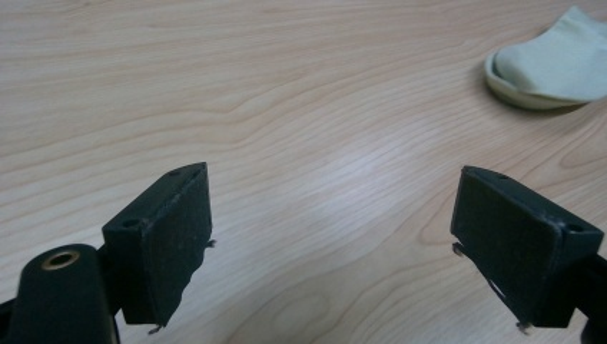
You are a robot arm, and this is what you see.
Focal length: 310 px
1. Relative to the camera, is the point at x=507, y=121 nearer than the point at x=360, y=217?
No
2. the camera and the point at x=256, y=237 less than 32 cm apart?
Yes
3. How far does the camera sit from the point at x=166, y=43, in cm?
22.6
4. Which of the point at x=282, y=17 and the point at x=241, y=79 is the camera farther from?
point at x=282, y=17
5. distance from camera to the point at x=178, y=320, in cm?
11.7
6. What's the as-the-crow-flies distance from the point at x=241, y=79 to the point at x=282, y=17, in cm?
9.3
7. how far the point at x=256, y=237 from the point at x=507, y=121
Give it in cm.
18.6
